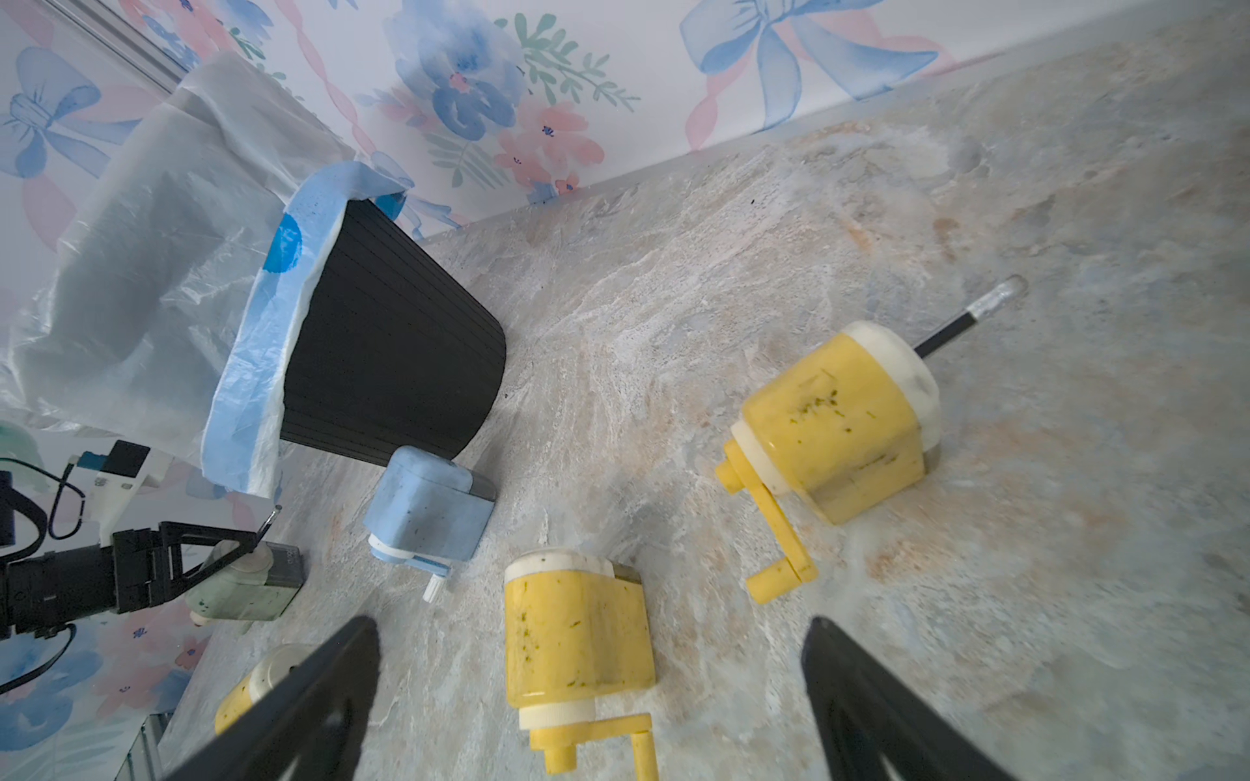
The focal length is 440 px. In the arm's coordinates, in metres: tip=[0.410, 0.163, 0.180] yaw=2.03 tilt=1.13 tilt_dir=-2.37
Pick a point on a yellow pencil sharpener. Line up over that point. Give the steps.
Yellow pencil sharpener: pixel (575, 608)
Spot straight below the gripper: (788, 671)
Error right in the picture ≈ -0.075 m
Error up in the picture ≈ 0.022 m
Picture right, in the arm's axes = (cos(yaw), sin(yaw)) = (cos(2.03), sin(2.03)) = (-0.443, 0.896)
Picture up, in the arm's axes = (-sin(yaw), cos(yaw)) = (-0.896, -0.443)
Move = error right × picture right + error up × picture up = -0.075 × (-0.443, 0.896) + 0.022 × (-0.896, -0.443) = (0.014, -0.077) m
New position = tip + move = (0.410, 0.163) + (0.014, -0.077) = (0.424, 0.086) m
Length of the move = √(0.014² + (-0.077)²) = 0.078 m
Already lined up (within 0.02 m)? 0.078 ≥ 0.02, so no
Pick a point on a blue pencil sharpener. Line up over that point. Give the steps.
Blue pencil sharpener: pixel (431, 506)
Spot straight below the gripper: (788, 671)
Error right in the picture ≈ -0.216 m
Error up in the picture ≈ 0.098 m
Picture right, in the arm's axes = (cos(yaw), sin(yaw)) = (cos(2.03), sin(2.03)) = (-0.443, 0.896)
Picture up, in the arm's axes = (-sin(yaw), cos(yaw)) = (-0.896, -0.443)
Move = error right × picture right + error up × picture up = -0.216 × (-0.443, 0.896) + 0.098 × (-0.896, -0.443) = (0.008, -0.237) m
New position = tip + move = (0.410, 0.163) + (0.008, -0.237) = (0.418, -0.074) m
Length of the move = √(0.008² + (-0.237)²) = 0.237 m
Already lined up (within 0.02 m)? 0.237 ≥ 0.02, so no
